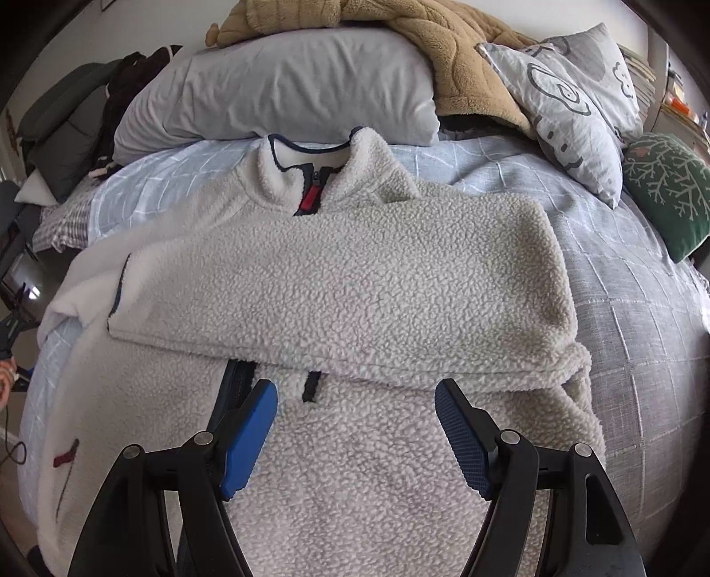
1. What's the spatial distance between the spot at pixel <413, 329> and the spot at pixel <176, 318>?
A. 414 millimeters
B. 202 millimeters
B
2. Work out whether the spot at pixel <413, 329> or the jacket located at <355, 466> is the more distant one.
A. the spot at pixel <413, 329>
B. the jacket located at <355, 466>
A
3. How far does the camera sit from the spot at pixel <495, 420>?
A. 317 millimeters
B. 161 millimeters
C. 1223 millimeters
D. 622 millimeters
B
